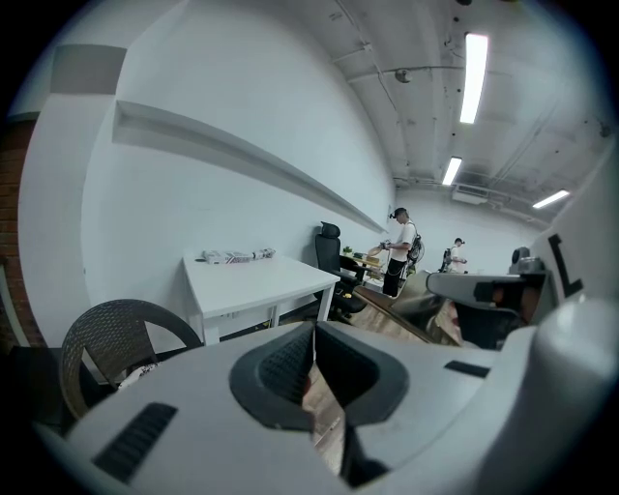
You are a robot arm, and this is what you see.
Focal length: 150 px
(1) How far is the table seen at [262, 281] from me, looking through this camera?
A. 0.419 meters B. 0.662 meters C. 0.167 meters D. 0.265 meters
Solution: B
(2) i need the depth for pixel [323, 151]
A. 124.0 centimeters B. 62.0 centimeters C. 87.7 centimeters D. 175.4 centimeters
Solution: A
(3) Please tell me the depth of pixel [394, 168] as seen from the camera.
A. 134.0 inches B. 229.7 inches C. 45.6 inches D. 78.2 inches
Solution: A
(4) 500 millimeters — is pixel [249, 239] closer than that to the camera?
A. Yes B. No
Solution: B
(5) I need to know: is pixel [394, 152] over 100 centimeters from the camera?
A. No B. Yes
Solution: B
